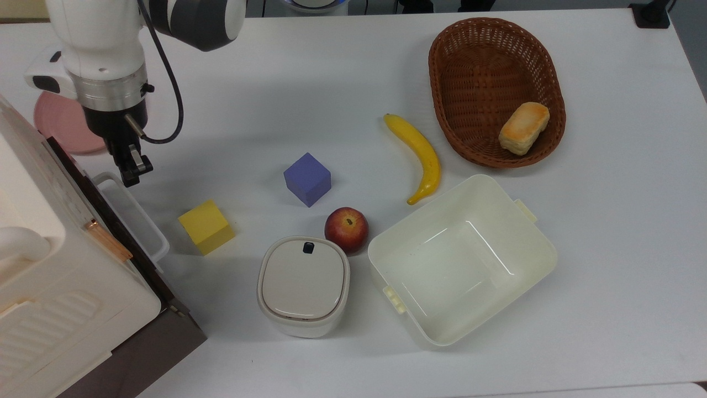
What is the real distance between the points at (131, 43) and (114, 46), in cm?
2.3
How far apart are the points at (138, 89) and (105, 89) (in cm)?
3.9
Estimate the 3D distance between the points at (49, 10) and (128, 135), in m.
0.176
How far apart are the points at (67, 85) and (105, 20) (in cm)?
11.3
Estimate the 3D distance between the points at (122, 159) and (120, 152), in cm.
2.6
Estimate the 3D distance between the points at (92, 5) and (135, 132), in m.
0.188
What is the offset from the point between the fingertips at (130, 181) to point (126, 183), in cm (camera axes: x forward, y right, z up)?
-1.3, -0.1, -0.5
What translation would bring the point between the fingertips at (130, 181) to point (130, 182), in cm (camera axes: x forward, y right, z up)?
-1.9, 0.8, -0.3
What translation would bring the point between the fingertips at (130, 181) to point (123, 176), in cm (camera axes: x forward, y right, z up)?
-2.6, 0.1, 0.5
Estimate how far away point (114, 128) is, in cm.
61.0
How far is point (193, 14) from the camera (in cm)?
54.1
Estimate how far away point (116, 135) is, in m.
0.619
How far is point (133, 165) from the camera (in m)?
0.660
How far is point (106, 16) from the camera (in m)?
0.489
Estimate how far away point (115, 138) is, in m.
0.622
